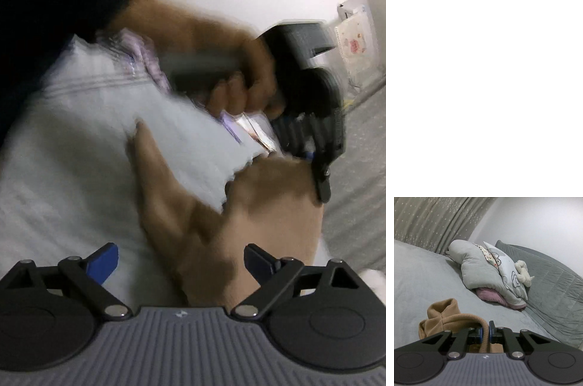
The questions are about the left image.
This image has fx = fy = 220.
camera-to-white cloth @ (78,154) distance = 0.240 m
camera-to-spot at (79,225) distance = 0.198 m
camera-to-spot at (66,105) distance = 0.263 m
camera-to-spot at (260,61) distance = 0.176 m
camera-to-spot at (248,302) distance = 0.062 m
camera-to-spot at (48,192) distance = 0.188 m
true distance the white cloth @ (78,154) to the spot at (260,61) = 0.227 m
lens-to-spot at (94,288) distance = 0.066 m
